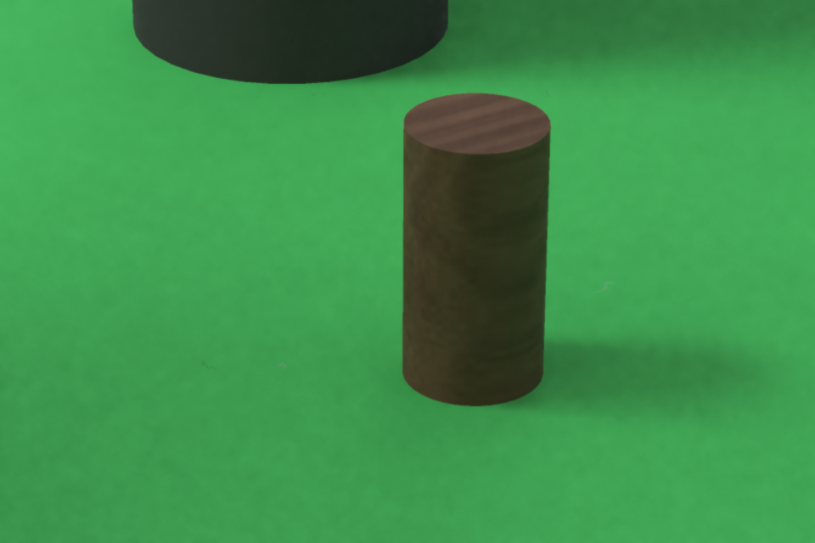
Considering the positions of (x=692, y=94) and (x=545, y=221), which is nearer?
(x=545, y=221)

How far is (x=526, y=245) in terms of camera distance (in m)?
0.599

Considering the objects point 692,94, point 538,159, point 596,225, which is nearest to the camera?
point 538,159

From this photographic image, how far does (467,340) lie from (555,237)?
8.5 centimetres

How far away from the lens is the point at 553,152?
28.59 inches

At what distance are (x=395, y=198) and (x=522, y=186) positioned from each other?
0.113m

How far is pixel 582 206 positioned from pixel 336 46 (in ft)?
0.320

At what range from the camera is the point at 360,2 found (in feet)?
2.486

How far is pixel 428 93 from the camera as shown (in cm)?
75.8

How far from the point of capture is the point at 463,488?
1.914ft

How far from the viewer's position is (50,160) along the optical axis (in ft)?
2.363

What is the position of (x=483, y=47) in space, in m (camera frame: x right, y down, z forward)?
(0.021, -0.062, 0.786)

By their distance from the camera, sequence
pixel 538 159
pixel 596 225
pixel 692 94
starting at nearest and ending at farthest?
pixel 538 159
pixel 596 225
pixel 692 94

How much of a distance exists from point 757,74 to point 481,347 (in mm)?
195

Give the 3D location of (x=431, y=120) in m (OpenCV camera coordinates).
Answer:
(0.005, -0.032, 0.600)

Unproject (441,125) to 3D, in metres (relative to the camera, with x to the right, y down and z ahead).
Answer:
(0.007, -0.031, 0.598)

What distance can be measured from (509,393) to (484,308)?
0.074ft

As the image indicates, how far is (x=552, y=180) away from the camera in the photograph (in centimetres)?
71.2

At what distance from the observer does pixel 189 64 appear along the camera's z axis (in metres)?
0.770

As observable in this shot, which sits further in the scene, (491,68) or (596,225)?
(491,68)

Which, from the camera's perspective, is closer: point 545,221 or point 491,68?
point 545,221

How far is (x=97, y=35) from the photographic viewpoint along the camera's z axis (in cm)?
79.2

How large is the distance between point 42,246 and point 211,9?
0.108m
